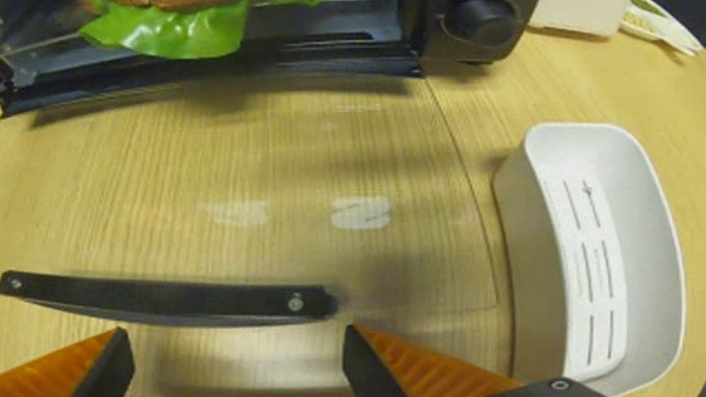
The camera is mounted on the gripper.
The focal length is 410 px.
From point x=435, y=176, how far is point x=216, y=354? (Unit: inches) 6 in
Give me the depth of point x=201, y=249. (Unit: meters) 0.20 m
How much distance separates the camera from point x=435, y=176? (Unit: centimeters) 22 cm
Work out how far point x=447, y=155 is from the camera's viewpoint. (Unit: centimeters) 23 cm
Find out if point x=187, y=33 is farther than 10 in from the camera No
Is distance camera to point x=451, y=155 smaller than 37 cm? Yes
